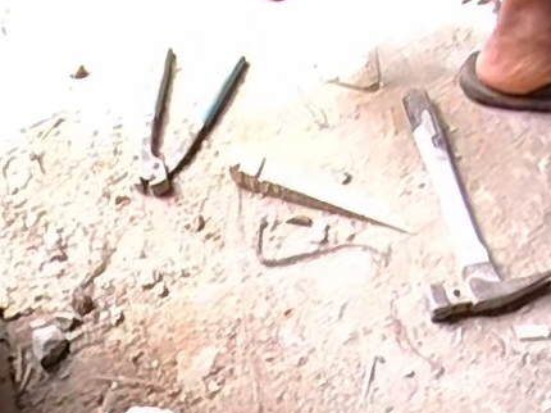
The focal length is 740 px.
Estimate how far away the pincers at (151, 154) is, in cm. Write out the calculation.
Opposite edges: (175, 55), (140, 191)
Actual size ≈ 16.4 cm
Apparent size = sqrt((175 - 140)^2 + (191 - 55)^2) = 140 px
Distance = focal length * actual size / apparent size = 740 * 16.4 / 140 = 86.7 cm
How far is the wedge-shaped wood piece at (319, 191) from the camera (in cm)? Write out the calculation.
Opposite edges: (230, 175), (405, 225)
Actual size ≈ 19.1 cm
Apparent size = sqrt((405 - 230)^2 + (225 - 175)^2) = 182 px
Distance = focal length * actual size / apparent size = 740 * 19.1 / 182 = 77.7 cm
